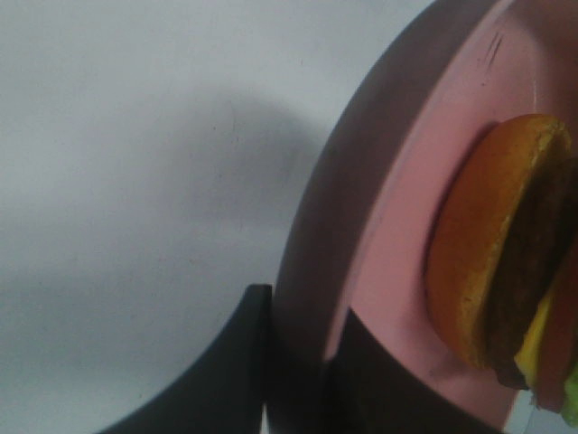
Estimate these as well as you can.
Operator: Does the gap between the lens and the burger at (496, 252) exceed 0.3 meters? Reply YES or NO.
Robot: NO
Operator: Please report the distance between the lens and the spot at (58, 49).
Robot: 0.215 meters
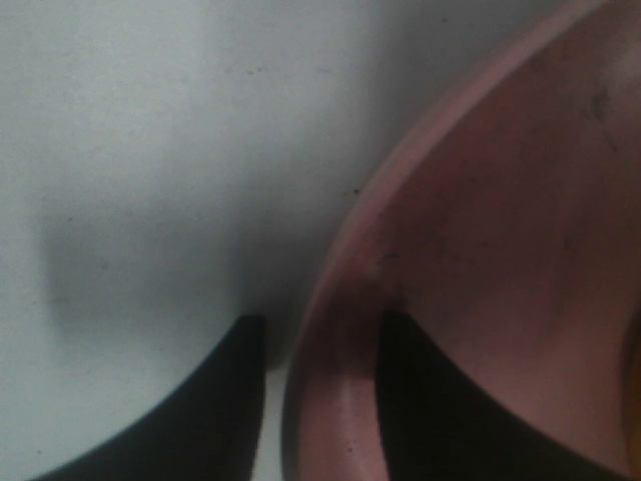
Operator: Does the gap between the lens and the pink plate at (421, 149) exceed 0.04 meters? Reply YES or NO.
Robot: YES
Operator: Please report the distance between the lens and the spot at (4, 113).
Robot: 0.100 meters
